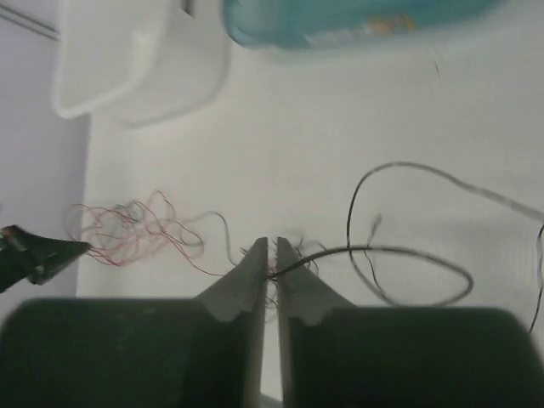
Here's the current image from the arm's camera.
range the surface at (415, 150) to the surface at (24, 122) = 0.88 m
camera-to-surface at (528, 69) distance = 0.31 m
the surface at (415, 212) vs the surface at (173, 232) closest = the surface at (415, 212)
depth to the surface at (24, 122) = 0.79 m
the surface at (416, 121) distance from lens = 0.36 m
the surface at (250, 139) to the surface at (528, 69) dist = 0.33 m
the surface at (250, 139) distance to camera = 0.50 m
